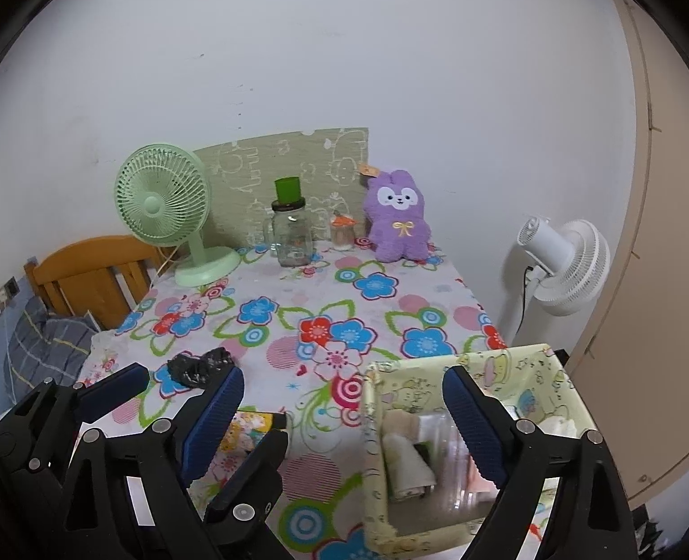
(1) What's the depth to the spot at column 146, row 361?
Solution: about 35.2 centimeters
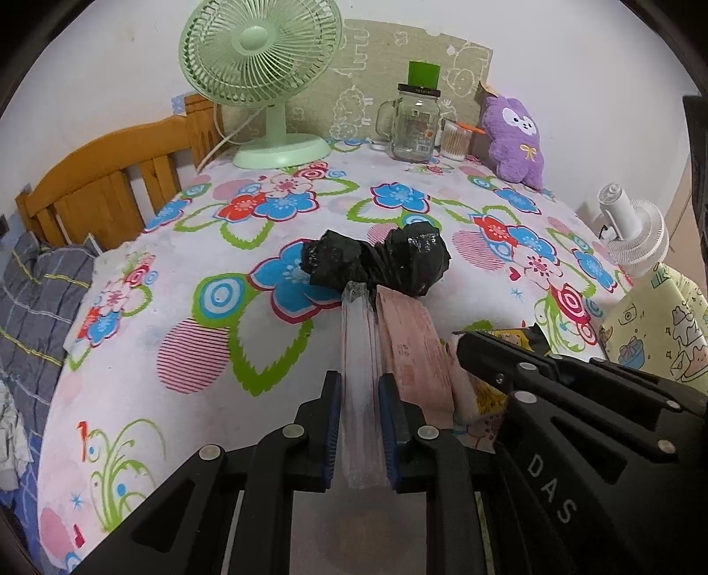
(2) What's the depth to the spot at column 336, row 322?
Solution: about 18.0 centimeters
